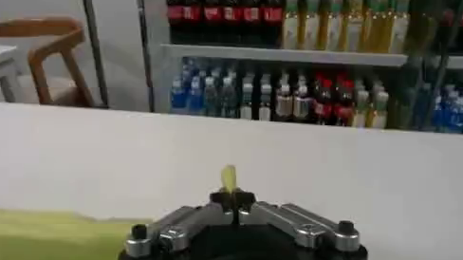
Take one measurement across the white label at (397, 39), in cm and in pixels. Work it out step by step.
Actual span ≈ 11.9 cm
Edges: (394, 53), (402, 17)
Apparent span = √((402 - 394)² + (53 - 17)²) = 37 px
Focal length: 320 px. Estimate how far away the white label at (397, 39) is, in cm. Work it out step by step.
Distance from the camera = focal length × actual span / apparent span = 320 × 11.9 / 37 = 102.9 cm
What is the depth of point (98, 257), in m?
0.271
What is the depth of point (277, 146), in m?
0.425
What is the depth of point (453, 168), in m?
0.380
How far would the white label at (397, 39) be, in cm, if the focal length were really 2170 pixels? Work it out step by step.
Distance from the camera = focal length × actual span / apparent span = 2170 × 11.9 / 37 = 697.9 cm
